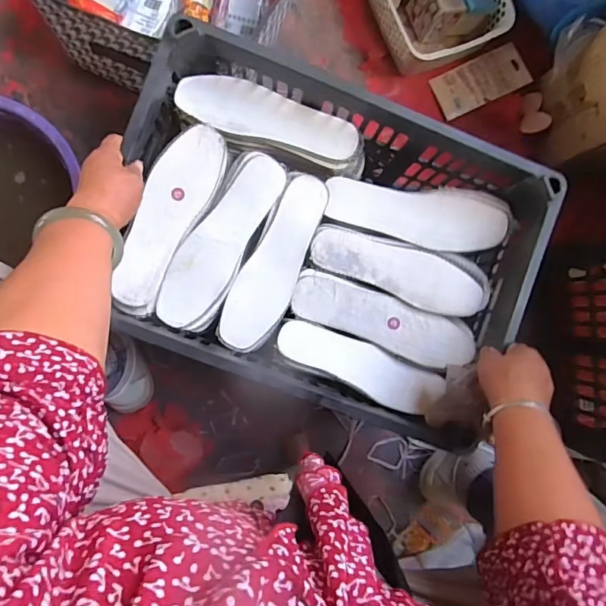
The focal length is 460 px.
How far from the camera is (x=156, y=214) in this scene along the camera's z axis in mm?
532

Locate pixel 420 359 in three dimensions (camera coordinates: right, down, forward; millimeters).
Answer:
(146, 70, 572)

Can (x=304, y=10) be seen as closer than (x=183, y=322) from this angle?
No

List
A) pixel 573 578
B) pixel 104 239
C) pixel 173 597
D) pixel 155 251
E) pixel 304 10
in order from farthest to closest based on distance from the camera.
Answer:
pixel 304 10 > pixel 155 251 > pixel 104 239 > pixel 573 578 > pixel 173 597

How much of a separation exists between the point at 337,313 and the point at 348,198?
14.6 cm

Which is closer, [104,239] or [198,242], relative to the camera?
[104,239]

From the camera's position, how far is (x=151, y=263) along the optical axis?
0.533m

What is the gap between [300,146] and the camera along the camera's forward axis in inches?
22.54

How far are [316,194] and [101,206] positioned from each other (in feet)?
0.824

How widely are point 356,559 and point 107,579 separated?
14.0 centimetres

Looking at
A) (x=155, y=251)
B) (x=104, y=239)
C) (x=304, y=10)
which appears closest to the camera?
(x=104, y=239)

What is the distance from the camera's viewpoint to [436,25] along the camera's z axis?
761 mm

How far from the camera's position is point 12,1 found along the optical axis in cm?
75.1

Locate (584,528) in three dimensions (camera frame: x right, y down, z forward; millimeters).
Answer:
(205, 164, 336)

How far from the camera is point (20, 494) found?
20.7 cm

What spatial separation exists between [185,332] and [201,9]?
0.515 metres

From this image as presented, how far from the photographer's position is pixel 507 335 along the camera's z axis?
533mm

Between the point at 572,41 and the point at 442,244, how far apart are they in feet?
1.452

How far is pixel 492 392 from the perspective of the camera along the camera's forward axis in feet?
1.521

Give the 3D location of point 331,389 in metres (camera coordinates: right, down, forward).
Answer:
(0.034, 0.104, 0.554)

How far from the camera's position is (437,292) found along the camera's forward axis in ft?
1.898

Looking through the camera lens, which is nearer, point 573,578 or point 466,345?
point 573,578

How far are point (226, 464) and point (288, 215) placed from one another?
0.420m
